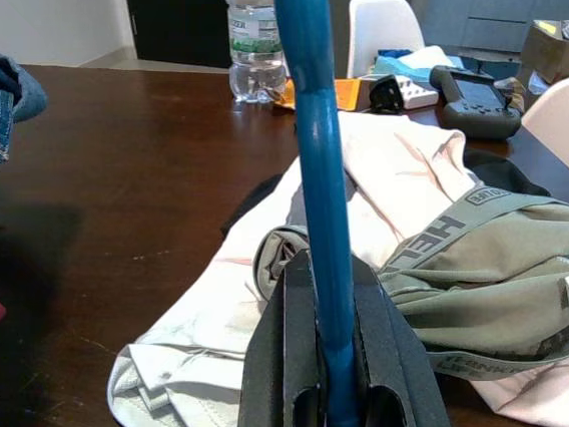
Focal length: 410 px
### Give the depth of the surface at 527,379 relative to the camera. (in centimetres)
22.3 centimetres.

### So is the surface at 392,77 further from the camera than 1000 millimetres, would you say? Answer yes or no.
No.

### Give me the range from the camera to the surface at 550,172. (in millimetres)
450 millimetres.

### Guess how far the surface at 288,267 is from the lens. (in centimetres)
9.3 centimetres.

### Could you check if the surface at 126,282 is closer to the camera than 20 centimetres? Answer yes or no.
No.

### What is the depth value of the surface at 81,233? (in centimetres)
34.3 centimetres.

